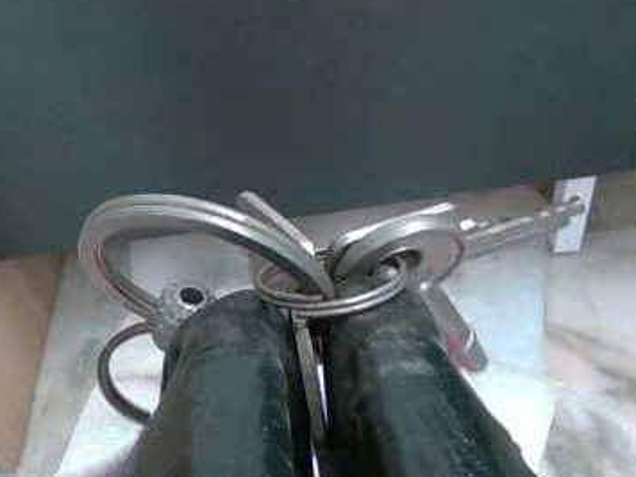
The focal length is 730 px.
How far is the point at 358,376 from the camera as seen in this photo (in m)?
0.070

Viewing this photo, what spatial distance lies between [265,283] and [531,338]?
907 mm

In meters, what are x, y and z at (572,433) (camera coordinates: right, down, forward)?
(0.298, 0.229, 0.841)

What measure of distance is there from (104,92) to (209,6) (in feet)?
0.453

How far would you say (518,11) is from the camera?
2.218 ft

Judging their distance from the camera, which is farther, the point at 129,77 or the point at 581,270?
the point at 581,270

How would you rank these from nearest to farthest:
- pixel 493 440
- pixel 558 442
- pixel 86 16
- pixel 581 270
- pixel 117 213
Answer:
1. pixel 493 440
2. pixel 117 213
3. pixel 86 16
4. pixel 558 442
5. pixel 581 270

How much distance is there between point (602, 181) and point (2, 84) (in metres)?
0.862

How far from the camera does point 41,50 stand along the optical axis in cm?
66.1

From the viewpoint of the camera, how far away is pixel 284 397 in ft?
0.224

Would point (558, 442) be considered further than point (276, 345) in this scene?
Yes

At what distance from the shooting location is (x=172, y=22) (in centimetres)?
65.5

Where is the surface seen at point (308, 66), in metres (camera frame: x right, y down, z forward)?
(-0.011, -0.164, 0.699)

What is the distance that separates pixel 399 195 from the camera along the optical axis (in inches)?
32.25

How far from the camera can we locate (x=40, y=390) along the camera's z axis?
3.166 feet

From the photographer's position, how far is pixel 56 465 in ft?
2.889

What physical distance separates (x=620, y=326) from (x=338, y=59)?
20.68 inches
